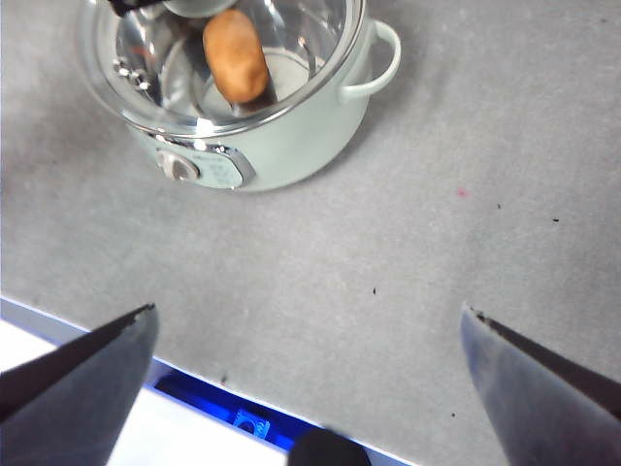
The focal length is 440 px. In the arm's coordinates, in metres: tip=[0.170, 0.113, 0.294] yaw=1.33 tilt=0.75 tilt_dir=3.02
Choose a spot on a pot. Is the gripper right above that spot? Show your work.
Pot: pixel (282, 146)
Spot straight below the gripper: (348, 375)
Gap right in the picture: about -0.051 m
Gap up in the picture: about 0.181 m
Picture right, in the arm's axes = (cos(yaw), sin(yaw)) = (cos(1.33), sin(1.33)) = (0.238, 0.971)
Picture up, in the arm's axes = (-sin(yaw), cos(yaw)) = (-0.971, 0.238)
Move = gap right * picture right + gap up * picture up = -0.051 * (0.238, 0.971) + 0.181 * (-0.971, 0.238) = (-0.188, -0.006) m
Goal = tip + move = (0.170, 0.113) + (-0.188, -0.006) = (-0.018, 0.107) m
Distance to move = sqrt((-0.188)^2 + (-0.006)^2) = 0.188 m
Lined up (within 0.02 m)? 0.188 >= 0.02, so no
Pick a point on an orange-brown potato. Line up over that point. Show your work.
Orange-brown potato: pixel (235, 54)
Spot straight below the gripper: (348, 375)
Gap right in the picture: about -0.092 m
Gap up in the picture: about 0.262 m
Picture right, in the arm's axes = (cos(yaw), sin(yaw)) = (cos(1.33), sin(1.33)) = (0.238, 0.971)
Picture up, in the arm's axes = (-sin(yaw), cos(yaw)) = (-0.971, 0.238)
Move = gap right * picture right + gap up * picture up = -0.092 * (0.238, 0.971) + 0.262 * (-0.971, 0.238) = (-0.276, -0.027) m
Goal = tip + move = (0.170, 0.113) + (-0.276, -0.027) = (-0.106, 0.086) m
Distance to move = sqrt((-0.276)^2 + (-0.027)^2) = 0.277 m
Lined up to begin with (within 0.02 m)? 0.277 >= 0.02, so no
